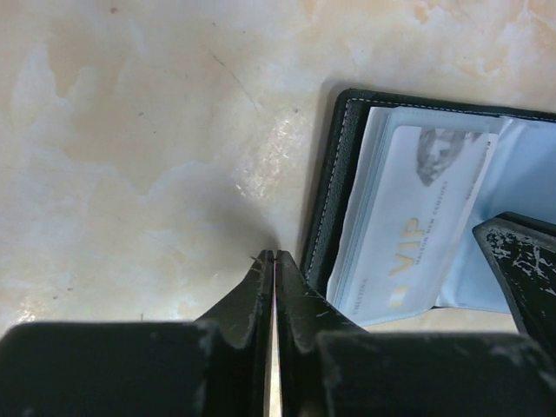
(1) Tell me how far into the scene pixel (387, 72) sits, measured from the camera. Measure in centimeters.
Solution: It's about 13.7cm away.
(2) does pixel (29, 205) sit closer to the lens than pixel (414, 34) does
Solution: yep
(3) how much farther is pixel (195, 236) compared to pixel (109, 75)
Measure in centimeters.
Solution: Something like 3.0cm.
